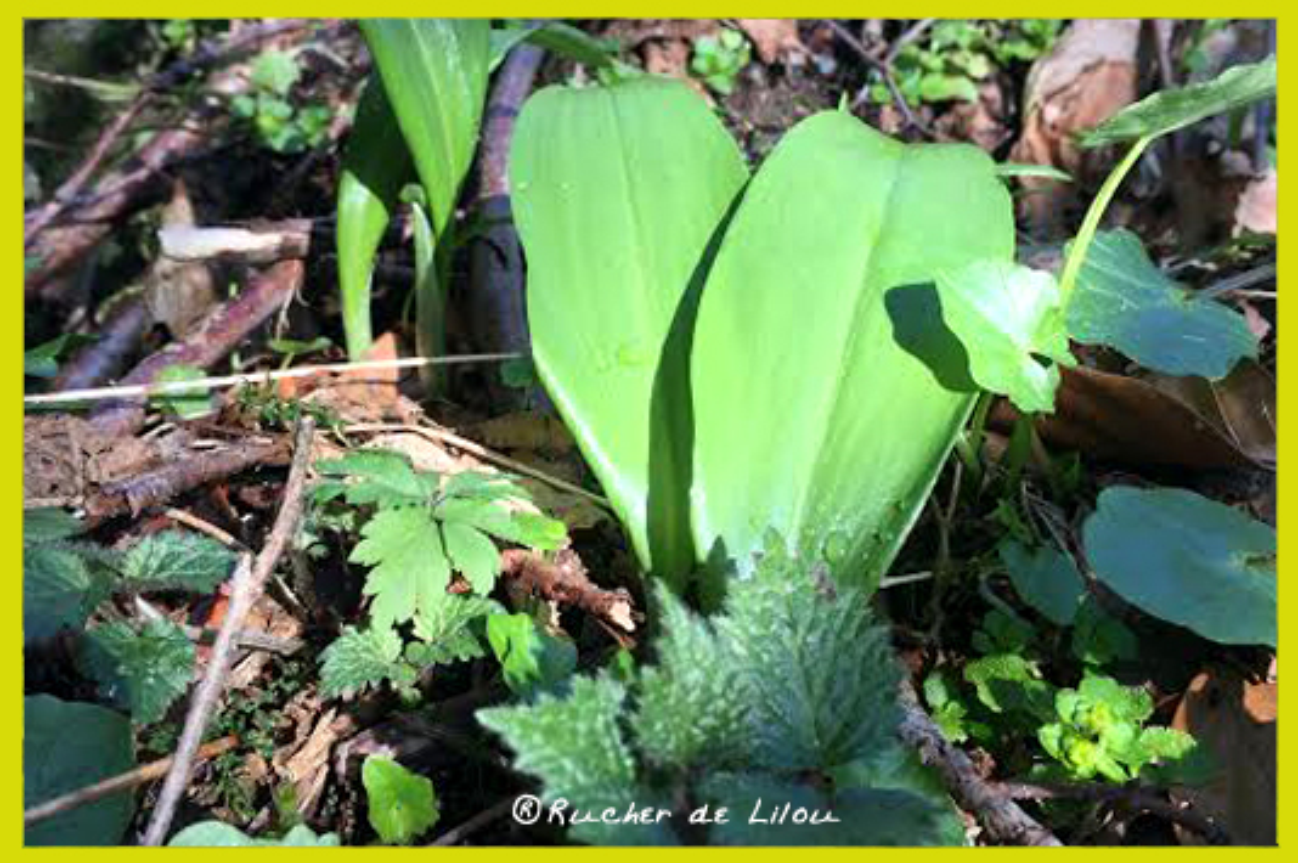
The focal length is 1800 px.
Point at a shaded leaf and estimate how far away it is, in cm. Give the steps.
Location: (1153, 314)
Edge pixels: (1080, 273), (1238, 361)
Apparent size = sqrt((1238 - 1080)**2 + (361 - 273)**2) = 181 px
Real size ~ 4.2 cm
Depth = focal length * real size / apparent size = 1800 * 4.2 / 181 = 41.8 cm
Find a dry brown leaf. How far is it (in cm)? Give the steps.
Location: (1150, 421)
Edge pixels: (995, 409), (1272, 433)
Apparent size = sqrt((1272 - 995)**2 + (433 - 409)**2) = 278 px
Real size ~ 6.8 cm
Depth = focal length * real size / apparent size = 1800 * 6.8 / 278 = 44.0 cm
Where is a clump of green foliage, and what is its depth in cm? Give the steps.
Location: (737, 725)
Edge pixels: (509, 745), (898, 711)
Apparent size = sqrt((898 - 509)**2 + (745 - 711)**2) = 390 px
Real size ~ 7.4 cm
Depth = focal length * real size / apparent size = 1800 * 7.4 / 390 = 34.2 cm
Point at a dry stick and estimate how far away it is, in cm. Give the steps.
Location: (261, 378)
Edge pixels: (23, 402), (518, 353)
Apparent size = sqrt((518 - 23)**2 + (402 - 353)**2) = 497 px
Real size ~ 13.0 cm
Depth = focal length * real size / apparent size = 1800 * 13.0 / 497 = 47.1 cm
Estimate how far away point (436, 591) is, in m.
0.38
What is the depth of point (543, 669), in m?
0.37
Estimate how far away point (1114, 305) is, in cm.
42.3
